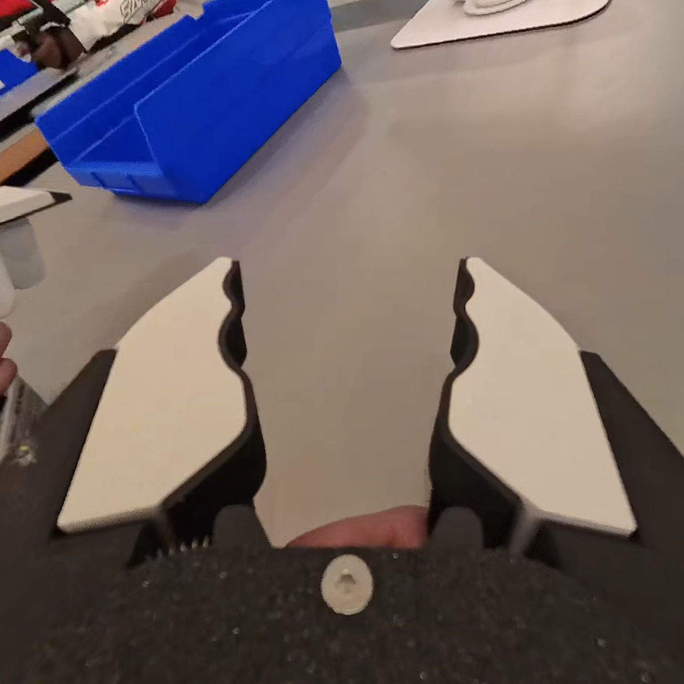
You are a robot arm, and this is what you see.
How much is the distance from the surface at (493, 428) to the surface at (590, 515) in m?
Answer:
approx. 0.018 m
what is distance of the surface at (590, 515) to the camera
(in m)
Answer:
approx. 0.063 m
Could you check if the surface at (641, 158) is closer to the camera than 0.1 m?
Answer:
no
is the surface at (476, 590) closer than 0.03 m to the camera
Answer:
no
How far away does the surface at (493, 428) sit from the point where this was shot in m?
Answer:
approx. 0.074 m
closer one? the surface at (184, 375) / the surface at (373, 411)
Answer:
the surface at (184, 375)
